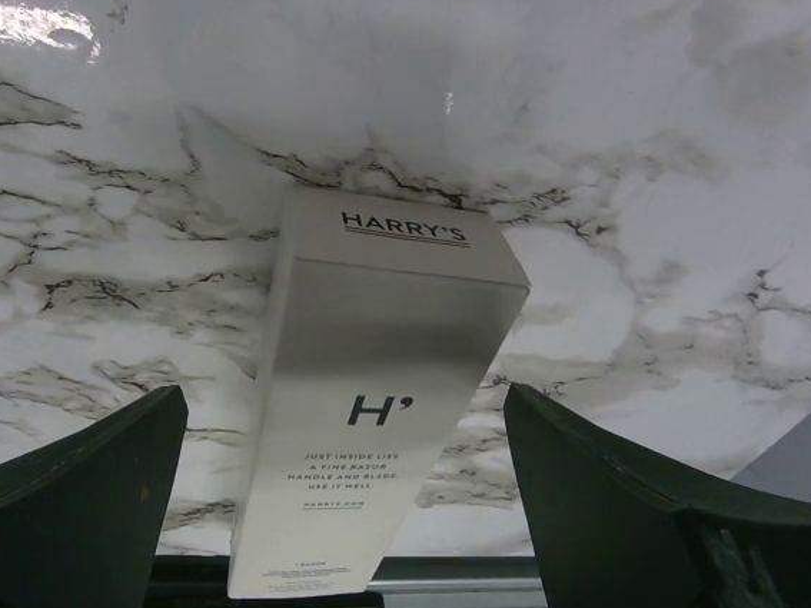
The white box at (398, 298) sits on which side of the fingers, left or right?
Right, as far as I can tell.
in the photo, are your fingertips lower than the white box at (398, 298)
Yes.
